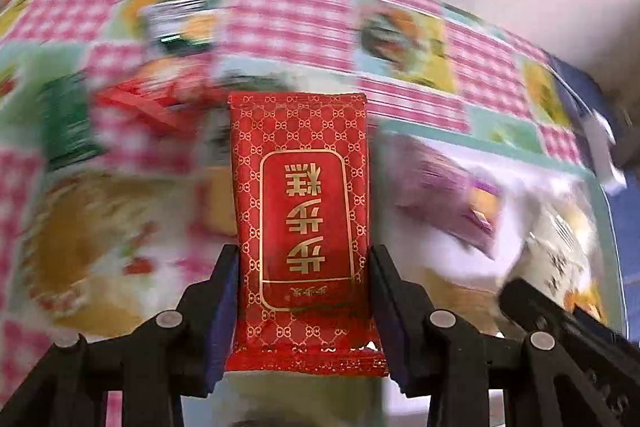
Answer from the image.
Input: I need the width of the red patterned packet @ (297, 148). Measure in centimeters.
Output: 4.4 cm.
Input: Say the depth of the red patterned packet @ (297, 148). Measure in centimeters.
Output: 12.6 cm.
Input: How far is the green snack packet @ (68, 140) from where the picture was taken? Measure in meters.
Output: 0.199 m.
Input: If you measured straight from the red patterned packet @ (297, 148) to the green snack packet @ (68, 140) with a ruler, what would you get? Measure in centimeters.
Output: 17.4 cm.
